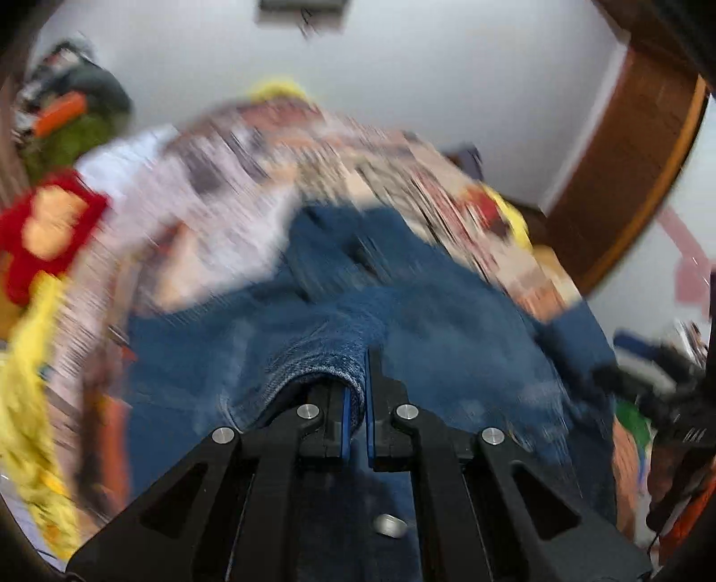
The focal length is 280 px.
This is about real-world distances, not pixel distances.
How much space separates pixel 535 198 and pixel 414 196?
2122 mm

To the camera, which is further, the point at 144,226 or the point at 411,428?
the point at 144,226

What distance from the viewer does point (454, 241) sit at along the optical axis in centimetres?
37.5

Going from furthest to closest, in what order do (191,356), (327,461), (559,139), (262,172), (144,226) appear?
(559,139) > (262,172) > (144,226) > (191,356) > (327,461)

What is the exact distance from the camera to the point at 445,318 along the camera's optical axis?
27.0 centimetres

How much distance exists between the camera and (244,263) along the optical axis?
30.6cm

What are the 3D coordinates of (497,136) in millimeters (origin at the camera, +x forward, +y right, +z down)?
(1429, 892, -986)

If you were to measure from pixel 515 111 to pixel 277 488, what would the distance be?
1970 millimetres

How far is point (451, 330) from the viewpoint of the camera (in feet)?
0.882

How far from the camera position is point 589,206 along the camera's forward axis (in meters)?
1.446

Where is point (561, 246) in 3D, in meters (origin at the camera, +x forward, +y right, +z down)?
(1.747, 1.608, -0.336)

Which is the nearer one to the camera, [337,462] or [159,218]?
[337,462]

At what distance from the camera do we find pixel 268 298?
267 mm

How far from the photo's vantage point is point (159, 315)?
25.0cm

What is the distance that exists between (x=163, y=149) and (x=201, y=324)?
477mm

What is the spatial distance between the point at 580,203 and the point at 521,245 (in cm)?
182.4

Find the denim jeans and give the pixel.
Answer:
[322,358]

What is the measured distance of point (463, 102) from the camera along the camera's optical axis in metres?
1.248
